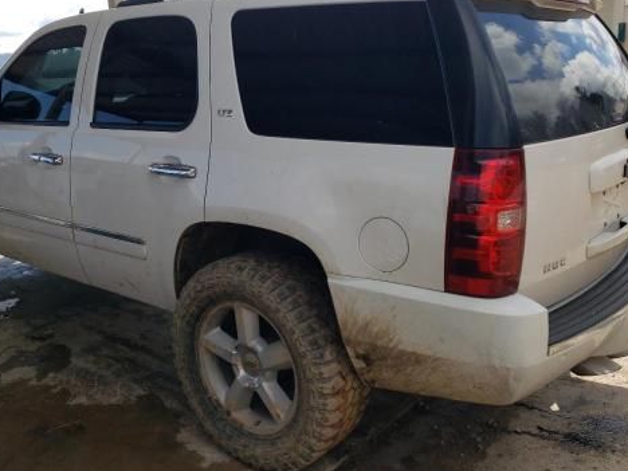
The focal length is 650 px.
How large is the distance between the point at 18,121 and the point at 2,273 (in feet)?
7.43

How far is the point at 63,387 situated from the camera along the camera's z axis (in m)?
3.50

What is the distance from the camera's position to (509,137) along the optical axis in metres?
2.08

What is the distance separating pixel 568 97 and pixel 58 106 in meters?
2.57

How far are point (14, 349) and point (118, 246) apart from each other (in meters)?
1.36

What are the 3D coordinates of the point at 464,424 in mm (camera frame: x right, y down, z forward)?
(703, 882, 3134)

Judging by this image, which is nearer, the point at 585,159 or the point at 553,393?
the point at 585,159

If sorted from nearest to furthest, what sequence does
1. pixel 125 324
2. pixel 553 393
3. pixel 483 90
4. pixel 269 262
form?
1. pixel 483 90
2. pixel 269 262
3. pixel 553 393
4. pixel 125 324

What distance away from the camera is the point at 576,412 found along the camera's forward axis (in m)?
3.21

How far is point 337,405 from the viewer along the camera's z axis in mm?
2488

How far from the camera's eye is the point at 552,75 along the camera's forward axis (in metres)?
2.40

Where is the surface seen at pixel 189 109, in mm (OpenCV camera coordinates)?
(-542, -551, 2802)

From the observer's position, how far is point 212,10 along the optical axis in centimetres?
277

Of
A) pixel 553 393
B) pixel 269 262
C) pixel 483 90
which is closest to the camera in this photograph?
pixel 483 90

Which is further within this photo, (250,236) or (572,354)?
(250,236)

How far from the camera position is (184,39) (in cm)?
286

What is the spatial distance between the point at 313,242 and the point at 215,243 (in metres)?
0.73

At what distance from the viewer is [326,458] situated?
2.87 meters

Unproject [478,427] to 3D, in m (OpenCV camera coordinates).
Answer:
(0.76, 0.89, 3.11)

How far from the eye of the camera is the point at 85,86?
3.30 m

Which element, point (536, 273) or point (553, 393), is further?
point (553, 393)

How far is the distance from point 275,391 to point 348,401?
34cm

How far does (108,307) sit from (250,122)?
2.55m
